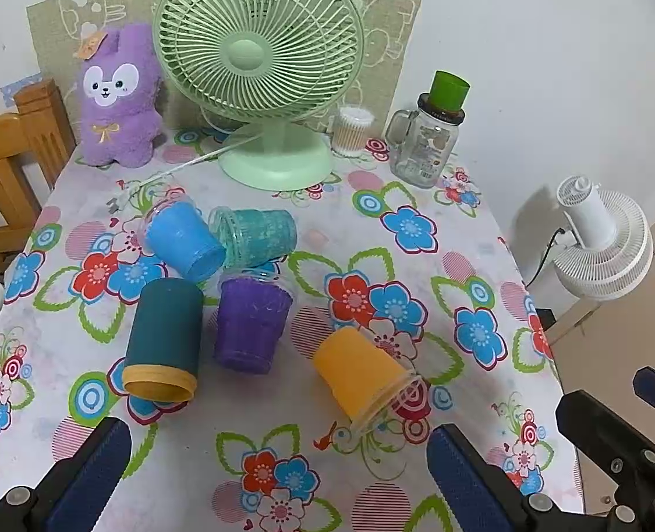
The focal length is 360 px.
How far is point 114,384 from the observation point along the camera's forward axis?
0.286 metres

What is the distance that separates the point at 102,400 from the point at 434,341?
0.356 meters

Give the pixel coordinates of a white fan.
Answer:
(602, 238)

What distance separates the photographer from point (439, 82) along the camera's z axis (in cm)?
44.2

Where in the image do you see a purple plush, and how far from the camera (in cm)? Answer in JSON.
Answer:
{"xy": [119, 99], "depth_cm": 40.2}

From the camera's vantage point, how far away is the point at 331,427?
307 millimetres

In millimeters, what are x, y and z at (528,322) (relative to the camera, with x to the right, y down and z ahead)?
(285, 67, 441)

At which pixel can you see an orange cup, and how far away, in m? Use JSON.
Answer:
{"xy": [358, 375], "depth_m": 0.284}

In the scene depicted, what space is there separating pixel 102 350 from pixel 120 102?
343mm

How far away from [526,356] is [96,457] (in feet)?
1.532

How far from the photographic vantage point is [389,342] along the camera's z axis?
0.375 m

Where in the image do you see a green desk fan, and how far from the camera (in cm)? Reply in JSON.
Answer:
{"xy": [259, 58], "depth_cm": 30.0}

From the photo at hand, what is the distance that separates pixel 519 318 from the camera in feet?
1.442

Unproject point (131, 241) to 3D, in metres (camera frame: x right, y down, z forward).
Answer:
(-0.238, -0.036, 0.394)

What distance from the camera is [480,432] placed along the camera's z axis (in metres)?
0.329

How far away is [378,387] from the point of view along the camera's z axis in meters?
0.270

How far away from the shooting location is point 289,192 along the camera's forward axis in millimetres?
495

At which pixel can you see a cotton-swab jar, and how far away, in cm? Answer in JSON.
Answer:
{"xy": [352, 131], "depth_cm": 54.0}

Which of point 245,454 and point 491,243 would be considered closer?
point 245,454

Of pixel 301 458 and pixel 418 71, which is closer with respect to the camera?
pixel 301 458

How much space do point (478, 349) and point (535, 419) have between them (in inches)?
4.58

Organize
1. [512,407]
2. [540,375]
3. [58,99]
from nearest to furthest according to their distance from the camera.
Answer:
[512,407] < [540,375] < [58,99]

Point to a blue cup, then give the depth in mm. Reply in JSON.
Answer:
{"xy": [183, 241], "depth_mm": 340}
